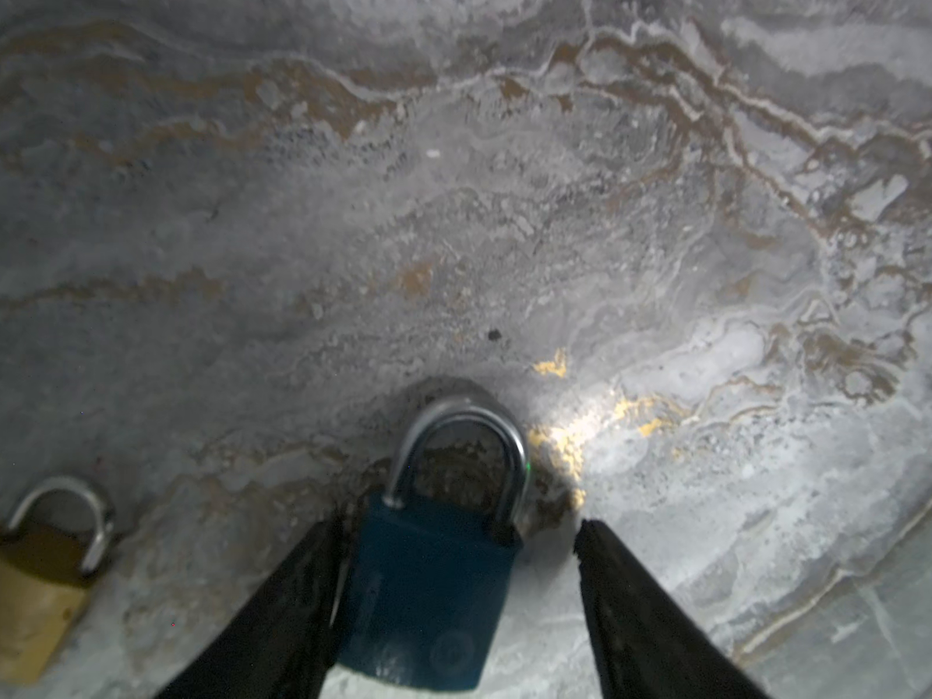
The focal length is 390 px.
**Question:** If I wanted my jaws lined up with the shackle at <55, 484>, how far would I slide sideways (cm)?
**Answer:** Should be 8.9 cm to the left.

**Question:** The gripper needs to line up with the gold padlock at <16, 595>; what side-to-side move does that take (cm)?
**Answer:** Approximately 9.2 cm to the left.

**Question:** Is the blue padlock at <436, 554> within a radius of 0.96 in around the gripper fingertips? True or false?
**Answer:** True.

